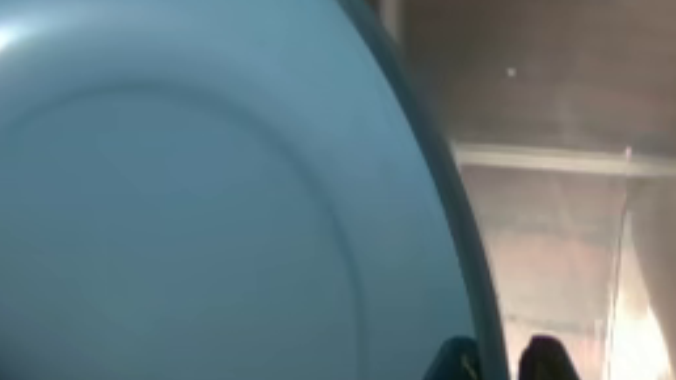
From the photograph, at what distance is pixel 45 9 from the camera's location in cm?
14.3

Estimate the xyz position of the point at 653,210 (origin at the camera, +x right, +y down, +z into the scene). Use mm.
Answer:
(77, 6, 200)

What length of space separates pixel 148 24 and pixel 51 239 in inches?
1.60

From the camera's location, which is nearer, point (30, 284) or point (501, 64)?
point (30, 284)

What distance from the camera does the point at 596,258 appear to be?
20.7cm

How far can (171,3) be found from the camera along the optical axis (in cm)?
13.8

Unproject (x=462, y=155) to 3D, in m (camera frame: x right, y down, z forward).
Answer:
(0.031, -0.008, 0.208)

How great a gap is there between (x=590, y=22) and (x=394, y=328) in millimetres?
94

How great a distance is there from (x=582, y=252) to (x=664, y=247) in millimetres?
20

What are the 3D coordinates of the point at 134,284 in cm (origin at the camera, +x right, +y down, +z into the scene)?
(-3.2, 1.5, 15.1)

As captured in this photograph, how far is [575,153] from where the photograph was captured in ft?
0.656

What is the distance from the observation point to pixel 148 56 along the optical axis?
14.2cm

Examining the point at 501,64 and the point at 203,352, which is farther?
the point at 501,64

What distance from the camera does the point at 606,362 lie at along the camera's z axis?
0.704 feet

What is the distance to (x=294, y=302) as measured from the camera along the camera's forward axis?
14.4cm

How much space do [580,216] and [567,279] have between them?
0.055ft

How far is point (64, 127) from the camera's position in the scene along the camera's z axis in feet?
0.492

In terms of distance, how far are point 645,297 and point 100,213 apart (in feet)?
0.428

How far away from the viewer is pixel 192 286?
0.148 metres

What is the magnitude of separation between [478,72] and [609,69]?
3.1 cm

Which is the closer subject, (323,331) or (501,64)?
(323,331)
